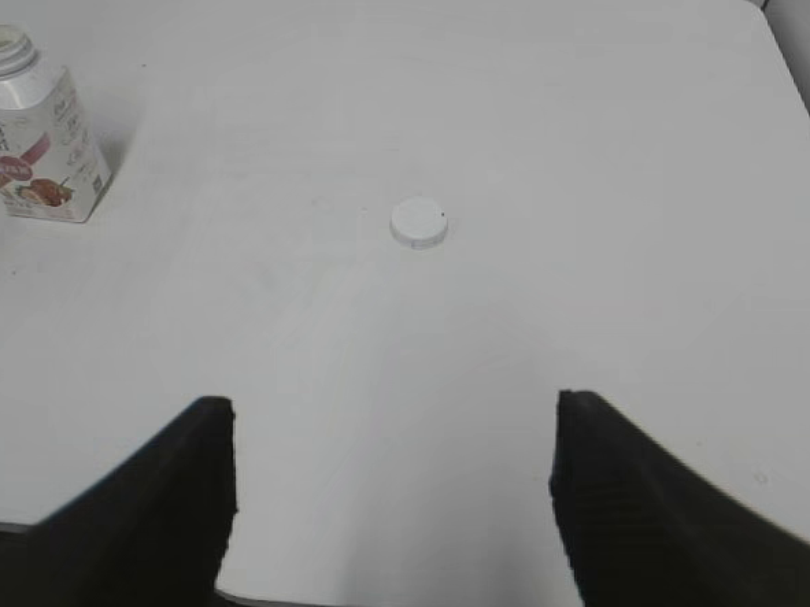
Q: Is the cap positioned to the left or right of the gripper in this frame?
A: right
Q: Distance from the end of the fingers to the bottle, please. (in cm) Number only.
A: 37.8
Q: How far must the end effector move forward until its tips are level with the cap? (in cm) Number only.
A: 34.4
